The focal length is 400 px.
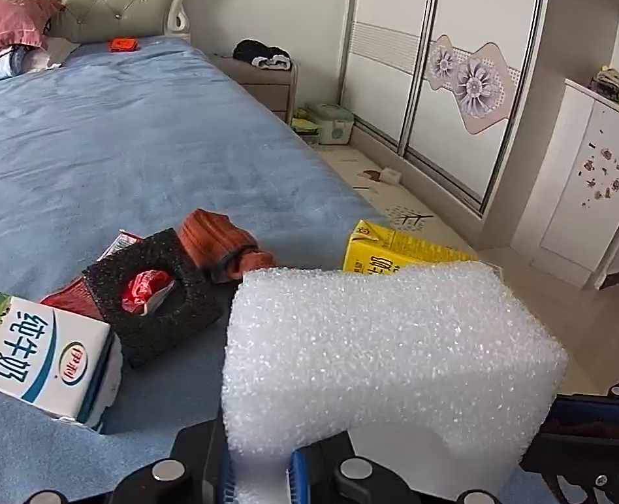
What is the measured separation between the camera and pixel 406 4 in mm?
1570

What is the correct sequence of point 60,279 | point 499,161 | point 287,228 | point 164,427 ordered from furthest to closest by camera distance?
point 499,161 → point 287,228 → point 60,279 → point 164,427

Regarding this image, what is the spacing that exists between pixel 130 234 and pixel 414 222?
1.329 m

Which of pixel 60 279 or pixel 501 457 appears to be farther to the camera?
pixel 60 279

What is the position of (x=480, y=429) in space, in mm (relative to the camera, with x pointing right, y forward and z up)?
(45, 89, -43)

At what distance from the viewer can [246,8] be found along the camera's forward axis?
1.756 metres

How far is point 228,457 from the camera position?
0.270 ft

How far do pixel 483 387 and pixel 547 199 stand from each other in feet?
5.113

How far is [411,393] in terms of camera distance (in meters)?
0.084

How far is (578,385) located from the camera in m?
0.950

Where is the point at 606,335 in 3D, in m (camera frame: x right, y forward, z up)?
(1.136, 1.191, -0.268)

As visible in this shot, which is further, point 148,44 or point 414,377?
point 148,44

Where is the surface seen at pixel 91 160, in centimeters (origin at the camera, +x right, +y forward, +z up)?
(-27.0, 44.7, 12.3)

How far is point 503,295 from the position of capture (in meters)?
0.108

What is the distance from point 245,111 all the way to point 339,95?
5.652 ft

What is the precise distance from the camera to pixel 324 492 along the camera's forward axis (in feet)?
0.230

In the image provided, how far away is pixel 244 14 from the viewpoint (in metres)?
1.769

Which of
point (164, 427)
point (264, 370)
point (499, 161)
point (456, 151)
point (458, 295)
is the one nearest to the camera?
point (264, 370)

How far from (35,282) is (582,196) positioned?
1.596 m

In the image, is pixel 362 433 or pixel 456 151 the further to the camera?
pixel 456 151

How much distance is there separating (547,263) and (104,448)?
5.448ft

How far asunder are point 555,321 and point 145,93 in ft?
4.570

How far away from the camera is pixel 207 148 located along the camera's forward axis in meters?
0.509
